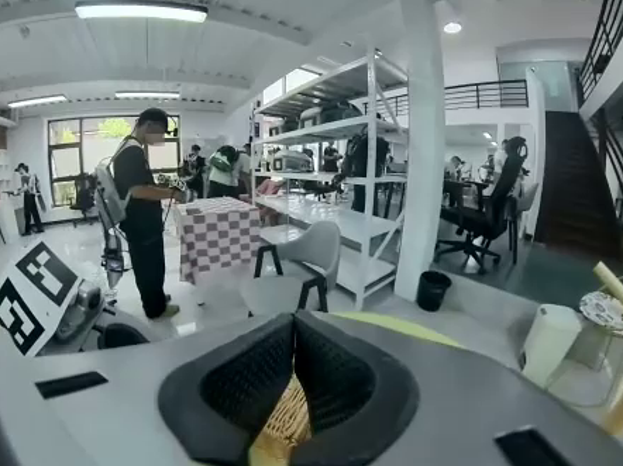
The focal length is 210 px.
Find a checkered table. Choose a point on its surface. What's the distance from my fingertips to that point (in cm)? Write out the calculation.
Where the fingertips would meet: at (286, 305), depth ≈ 10.7 cm
Checkered table: at (220, 233), depth ≈ 158.5 cm
Ahead = object depth - fingertip depth = 158.5 - 10.7 = 147.8 cm
Right of the fingertips ≈ -60.1 cm
Down from the fingertips ≈ 16.1 cm
Straight-line distance = √(ahead² + right² + down²) = √(147.8² + (-60.1)² + 16.1²) = 160.4 cm
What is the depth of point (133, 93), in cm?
297.4
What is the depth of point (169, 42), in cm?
220.6
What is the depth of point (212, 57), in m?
2.786
